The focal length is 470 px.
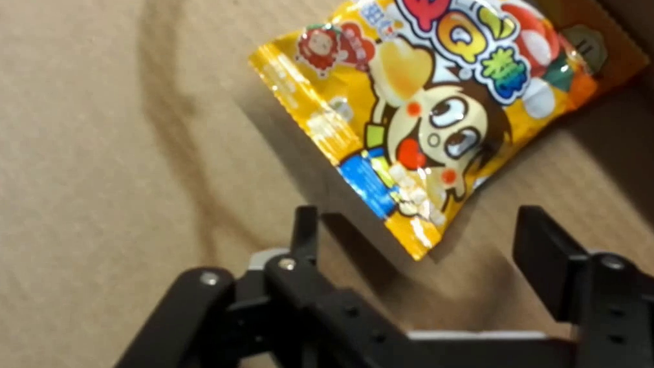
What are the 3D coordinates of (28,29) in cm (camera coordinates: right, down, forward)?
(-11.1, -5.8, 17.9)

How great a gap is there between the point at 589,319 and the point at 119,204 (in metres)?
0.150

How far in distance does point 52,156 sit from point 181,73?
55mm

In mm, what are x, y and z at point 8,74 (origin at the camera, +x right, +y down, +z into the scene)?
(-117, -40, 176)

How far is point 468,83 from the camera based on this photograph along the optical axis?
6.46 inches

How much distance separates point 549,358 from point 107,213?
0.483 ft

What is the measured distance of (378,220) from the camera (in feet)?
0.571

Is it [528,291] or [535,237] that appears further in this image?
[528,291]

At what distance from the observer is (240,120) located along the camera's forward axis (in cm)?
17.7

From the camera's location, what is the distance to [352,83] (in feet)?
0.532

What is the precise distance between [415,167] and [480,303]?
0.056 meters

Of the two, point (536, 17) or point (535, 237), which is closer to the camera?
point (535, 237)

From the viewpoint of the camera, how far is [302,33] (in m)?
0.162

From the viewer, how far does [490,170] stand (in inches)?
6.61

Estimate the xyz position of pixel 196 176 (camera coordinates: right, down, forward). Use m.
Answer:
(-0.048, -0.003, 0.174)

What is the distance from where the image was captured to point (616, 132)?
181 millimetres

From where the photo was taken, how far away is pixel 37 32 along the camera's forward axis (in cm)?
17.9

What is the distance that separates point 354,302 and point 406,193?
68mm

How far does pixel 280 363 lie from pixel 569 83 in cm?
13.8

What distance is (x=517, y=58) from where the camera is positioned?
167mm

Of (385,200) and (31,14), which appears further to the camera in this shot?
(31,14)
